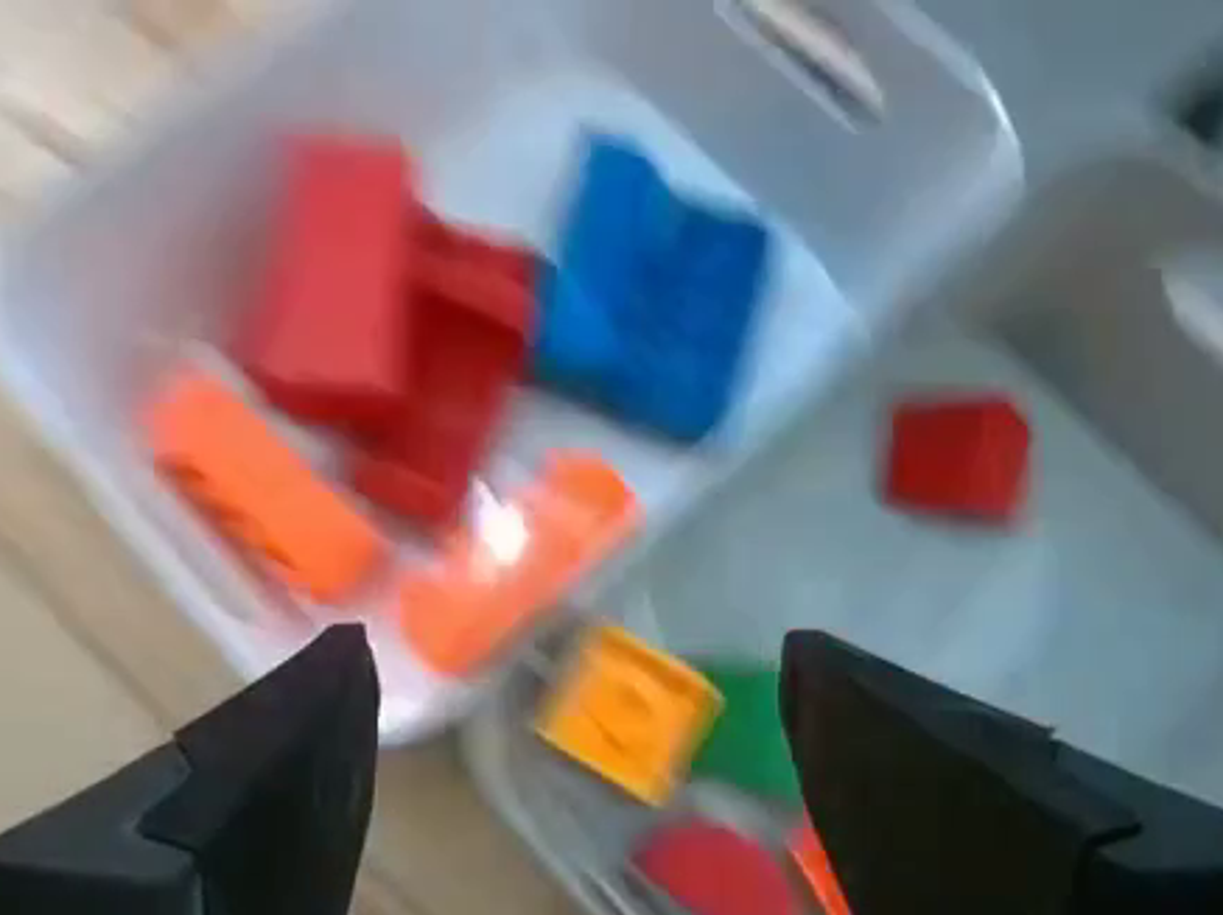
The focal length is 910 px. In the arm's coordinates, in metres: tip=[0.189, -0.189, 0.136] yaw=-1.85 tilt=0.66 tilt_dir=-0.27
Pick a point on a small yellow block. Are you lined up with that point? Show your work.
Small yellow block: at (631, 712)
Going straight down, the gripper lands at: (550, 727)
Error right in the picture ≈ 0.019 m
Error up in the picture ≈ 0.003 m
Picture right, in the arm's axes = (cos(yaw), sin(yaw)) = (cos(-1.85), sin(-1.85)) = (-0.276, -0.961)
Picture up, in the arm's axes = (-sin(yaw), cos(yaw)) = (0.961, -0.276)
Move = error right × picture right + error up × picture up = 0.019 × (-0.276, -0.961) + 0.003 × (0.961, -0.276) = (-0.002, -0.019) m
Goal = tip + move = (0.189, -0.189) + (-0.002, -0.019) = (0.187, -0.208) m
Length of the move = √((-0.002)² + (-0.019)²) = 0.019 m
Lined up (within 0.02 m)? 0.019 < 0.02, so yes
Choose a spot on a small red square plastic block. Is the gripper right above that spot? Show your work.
Small red square plastic block: at (958, 451)
Going straight down, the gripper lands at: (550, 727)
Error right in the picture ≈ 0.112 m
Error up in the picture ≈ 0.072 m
Picture right, in the arm's axes = (cos(yaw), sin(yaw)) = (cos(-1.85), sin(-1.85)) = (-0.276, -0.961)
Picture up, in the arm's axes = (-sin(yaw), cos(yaw)) = (0.961, -0.276)
Move = error right × picture right + error up × picture up = 0.112 × (-0.276, -0.961) + 0.072 × (0.961, -0.276) = (0.038, -0.128) m
Goal = tip + move = (0.189, -0.189) + (0.038, -0.128) = (0.227, -0.317) m
Length of the move = √(0.038² + (-0.128)²) = 0.134 m
Lined up (within 0.02 m)? 0.134 ≥ 0.02, so no
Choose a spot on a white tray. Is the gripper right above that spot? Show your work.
White tray: at (479, 79)
Going straight down, the gripper lands at: (550, 727)
Error right in the picture ≈ -0.019 m
Error up in the picture ≈ 0.181 m
Picture right, in the arm's axes = (cos(yaw), sin(yaw)) = (cos(-1.85), sin(-1.85)) = (-0.276, -0.961)
Picture up, in the arm's axes = (-sin(yaw), cos(yaw)) = (0.961, -0.276)
Move = error right × picture right + error up × picture up = -0.019 × (-0.276, -0.961) + 0.181 × (0.961, -0.276) = (0.179, -0.032) m
Goal = tip + move = (0.189, -0.189) + (0.179, -0.032) = (0.368, -0.221) m
Length of the move = √(0.179² + (-0.032)²) = 0.182 m
Lined up (within 0.02 m)? 0.182 ≥ 0.02, so no
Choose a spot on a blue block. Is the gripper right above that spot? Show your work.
Blue block: at (653, 284)
Going straight down, the gripper lands at: (550, 727)
Error right in the picture ≈ 0.028 m
Error up in the picture ≈ 0.111 m
Picture right, in the arm's axes = (cos(yaw), sin(yaw)) = (cos(-1.85), sin(-1.85)) = (-0.276, -0.961)
Picture up, in the arm's axes = (-sin(yaw), cos(yaw)) = (0.961, -0.276)
Move = error right × picture right + error up × picture up = 0.028 × (-0.276, -0.961) + 0.111 × (0.961, -0.276) = (0.099, -0.058) m
Goal = tip + move = (0.189, -0.189) + (0.099, -0.058) = (0.288, -0.247) m
Length of the move = √(0.099² + (-0.058)²) = 0.115 m
Lined up (within 0.02 m)? 0.115 ≥ 0.02, so no
